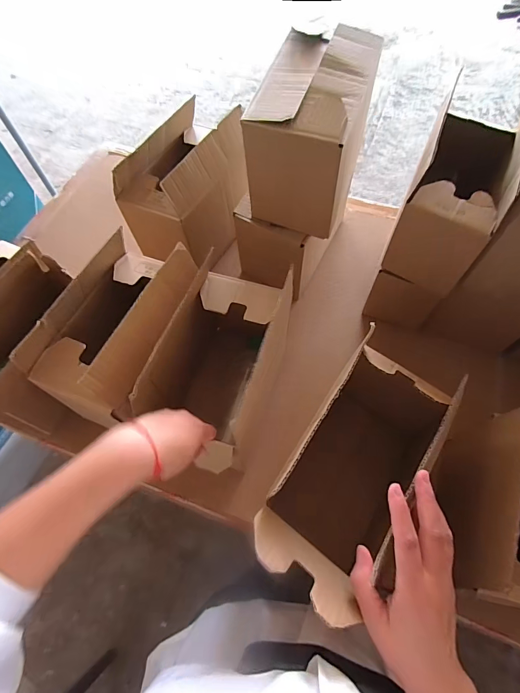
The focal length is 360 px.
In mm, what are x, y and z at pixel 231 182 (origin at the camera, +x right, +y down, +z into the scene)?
(-53, -300, 654)

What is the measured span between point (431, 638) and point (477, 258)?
40.2cm

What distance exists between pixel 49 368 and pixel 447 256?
53.2cm

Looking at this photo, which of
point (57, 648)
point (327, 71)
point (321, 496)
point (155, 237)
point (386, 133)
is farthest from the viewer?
point (386, 133)

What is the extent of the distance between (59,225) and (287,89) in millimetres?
625

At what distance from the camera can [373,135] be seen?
228.5 centimetres

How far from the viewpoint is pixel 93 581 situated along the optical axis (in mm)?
1143

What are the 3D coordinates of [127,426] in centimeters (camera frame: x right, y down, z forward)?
(-12.1, 7.3, 32.7)

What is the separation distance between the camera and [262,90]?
0.462 m

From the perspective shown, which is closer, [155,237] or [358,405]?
[358,405]

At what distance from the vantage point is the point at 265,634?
0.369 meters

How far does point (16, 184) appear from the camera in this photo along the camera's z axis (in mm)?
1003

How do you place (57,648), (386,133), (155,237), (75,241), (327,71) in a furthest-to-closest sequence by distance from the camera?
1. (386,133)
2. (57,648)
3. (75,241)
4. (155,237)
5. (327,71)

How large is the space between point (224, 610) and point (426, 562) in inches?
9.72

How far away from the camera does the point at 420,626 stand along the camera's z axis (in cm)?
27.5

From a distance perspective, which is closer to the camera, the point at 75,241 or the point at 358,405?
the point at 358,405

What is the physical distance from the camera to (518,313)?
1.731 feet

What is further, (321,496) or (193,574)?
(193,574)

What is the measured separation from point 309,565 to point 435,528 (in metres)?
0.113

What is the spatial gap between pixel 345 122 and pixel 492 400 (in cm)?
49.1

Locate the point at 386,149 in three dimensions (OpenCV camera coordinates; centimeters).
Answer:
(78.9, -123.1, 223.1)

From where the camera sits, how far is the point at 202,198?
1.956ft

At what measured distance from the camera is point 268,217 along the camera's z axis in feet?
1.833
